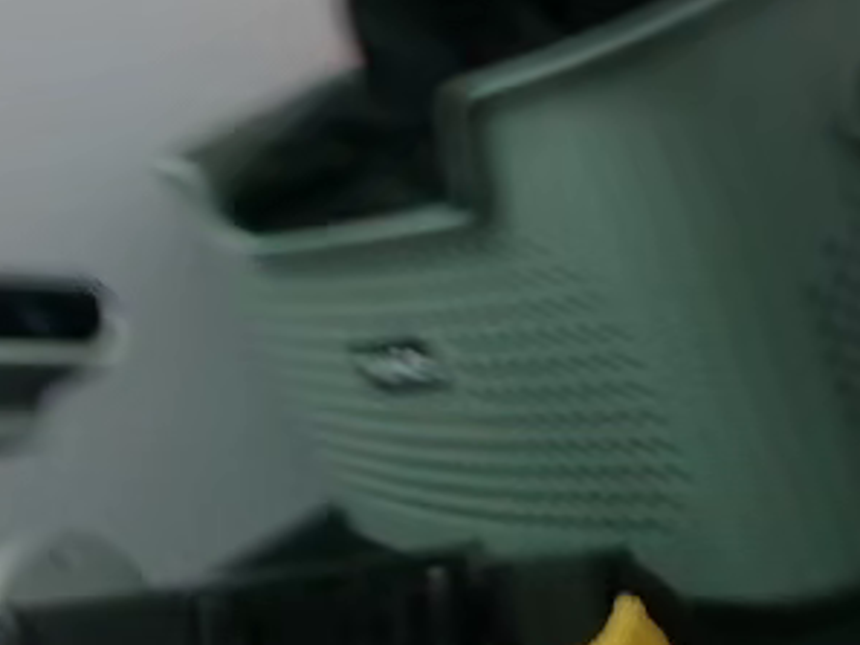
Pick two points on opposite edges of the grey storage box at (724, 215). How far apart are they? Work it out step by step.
True size ≈ 18.4 cm
Opposite edges: (653, 6), (851, 586)
Size in the image = √((851 − 653)² + (586 − 6)²) = 613 px
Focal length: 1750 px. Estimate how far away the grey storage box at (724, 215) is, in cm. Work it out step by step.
Depth = focal length × true size / size in the image = 1750 × 18.4 / 613 = 52.5 cm
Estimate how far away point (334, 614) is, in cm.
37.5
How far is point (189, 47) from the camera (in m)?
0.789
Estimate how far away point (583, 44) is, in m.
0.469
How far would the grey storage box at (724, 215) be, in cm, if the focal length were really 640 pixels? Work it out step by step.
Depth = focal length × true size / size in the image = 640 × 18.4 / 613 = 19.2 cm
